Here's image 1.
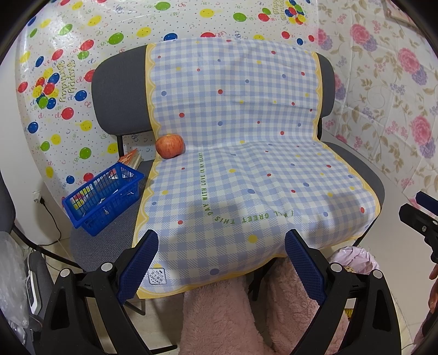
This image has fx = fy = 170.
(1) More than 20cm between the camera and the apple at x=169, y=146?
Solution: yes
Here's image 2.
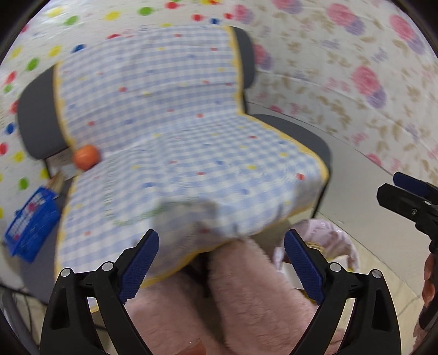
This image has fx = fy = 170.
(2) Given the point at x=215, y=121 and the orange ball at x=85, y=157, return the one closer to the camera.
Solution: the orange ball at x=85, y=157
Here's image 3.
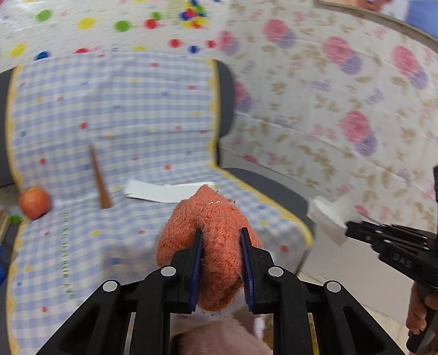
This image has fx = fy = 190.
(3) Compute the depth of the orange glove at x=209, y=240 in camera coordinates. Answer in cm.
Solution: approx. 10.2cm
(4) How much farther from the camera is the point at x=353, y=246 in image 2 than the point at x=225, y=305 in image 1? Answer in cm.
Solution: 10.3cm
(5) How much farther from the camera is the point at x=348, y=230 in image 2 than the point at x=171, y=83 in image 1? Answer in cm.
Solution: 27.0cm
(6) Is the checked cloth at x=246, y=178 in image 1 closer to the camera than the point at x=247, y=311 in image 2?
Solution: no
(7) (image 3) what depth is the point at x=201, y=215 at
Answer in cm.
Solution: approx. 12.2cm
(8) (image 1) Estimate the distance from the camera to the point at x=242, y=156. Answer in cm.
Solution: approx. 44.7cm
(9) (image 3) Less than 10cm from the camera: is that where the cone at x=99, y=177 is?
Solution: no
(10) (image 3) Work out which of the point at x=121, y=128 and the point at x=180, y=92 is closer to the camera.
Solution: the point at x=121, y=128
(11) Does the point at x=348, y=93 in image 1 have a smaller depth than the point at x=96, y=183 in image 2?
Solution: no
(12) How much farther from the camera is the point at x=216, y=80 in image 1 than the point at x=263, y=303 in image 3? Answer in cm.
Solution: 34.2cm
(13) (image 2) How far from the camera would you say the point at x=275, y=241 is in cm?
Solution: approx. 44.6cm
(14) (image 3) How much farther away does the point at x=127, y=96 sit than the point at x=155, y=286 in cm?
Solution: approx. 33.1cm
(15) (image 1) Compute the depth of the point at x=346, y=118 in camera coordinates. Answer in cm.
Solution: approx. 58.6cm
